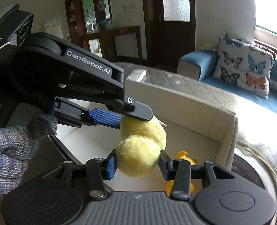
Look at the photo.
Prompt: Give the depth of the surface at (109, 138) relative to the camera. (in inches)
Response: 10.1 in

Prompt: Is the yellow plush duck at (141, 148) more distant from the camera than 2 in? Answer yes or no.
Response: Yes

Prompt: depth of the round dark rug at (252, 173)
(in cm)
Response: 16.8 cm

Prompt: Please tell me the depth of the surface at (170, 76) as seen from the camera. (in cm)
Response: 47.4 cm

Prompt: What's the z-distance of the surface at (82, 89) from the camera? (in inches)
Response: 4.0 in

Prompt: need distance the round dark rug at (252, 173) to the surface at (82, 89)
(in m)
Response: 0.279 m

